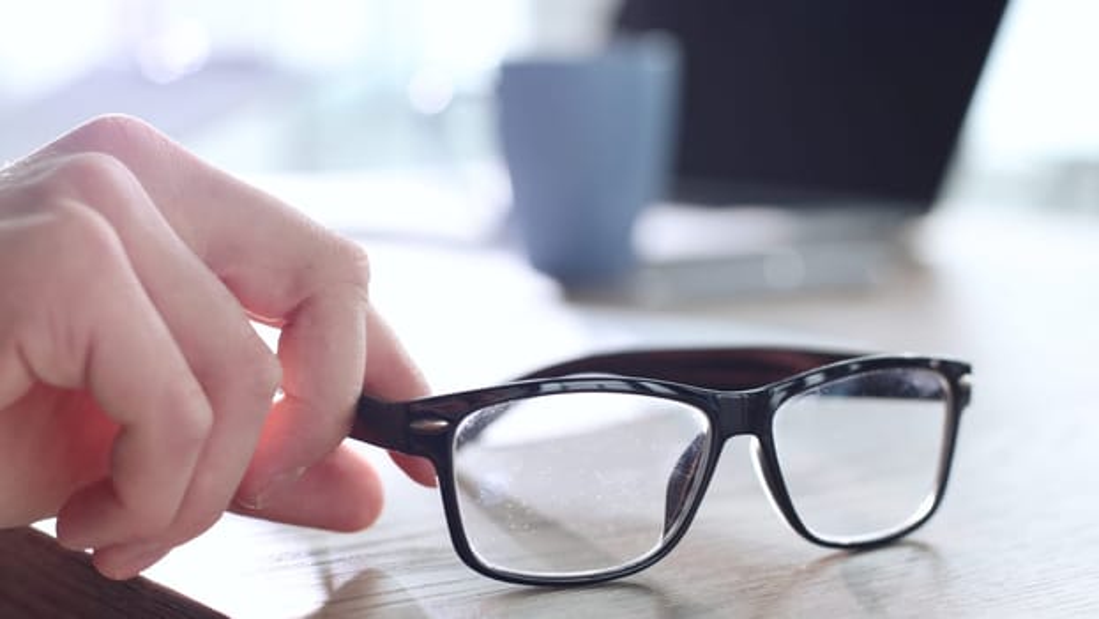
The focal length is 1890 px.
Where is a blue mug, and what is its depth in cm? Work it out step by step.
Location: (587, 152)
Edge pixels: (560, 280), (613, 43)
Apparent span = √((613 - 560)² + (280 - 43)²) = 243 px
True span ≈ 9.9 cm
Distance = focal length × true span / apparent span = 1890 × 9.9 / 243 = 77.0 cm
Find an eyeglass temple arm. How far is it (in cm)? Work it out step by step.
Location: (702, 366)
Edge pixels: (522, 377), (857, 356)
Apparent span = √((857 - 522)² + (377 - 356)²) = 336 px
True span ≈ 9.6 cm
Distance = focal length × true span / apparent span = 1890 × 9.6 / 336 = 54.0 cm
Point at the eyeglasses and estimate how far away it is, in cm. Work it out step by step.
Location: (663, 450)
Edge pixels: (350, 434), (954, 428)
Apparent span = √((954 - 350)² + (434 - 428)²) = 604 px
True span ≈ 14.3 cm
Distance = focal length × true span / apparent span = 1890 × 14.3 / 604 = 44.7 cm
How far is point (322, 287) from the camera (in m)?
0.41
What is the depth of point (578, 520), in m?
0.44
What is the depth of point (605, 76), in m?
0.76
